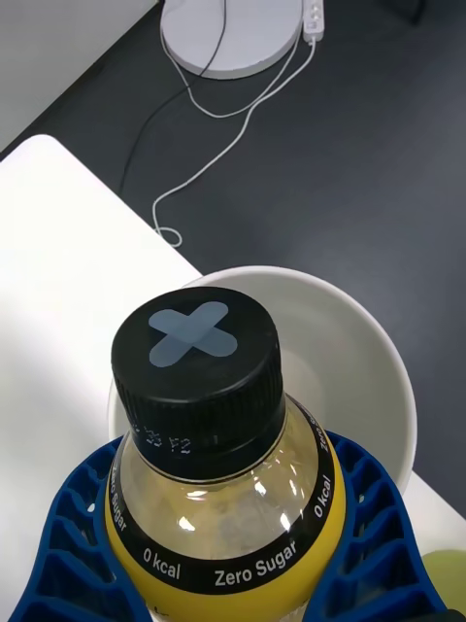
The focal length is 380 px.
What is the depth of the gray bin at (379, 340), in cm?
25.3
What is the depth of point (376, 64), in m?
1.45
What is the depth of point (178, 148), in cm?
147.0
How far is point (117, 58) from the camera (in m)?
1.62
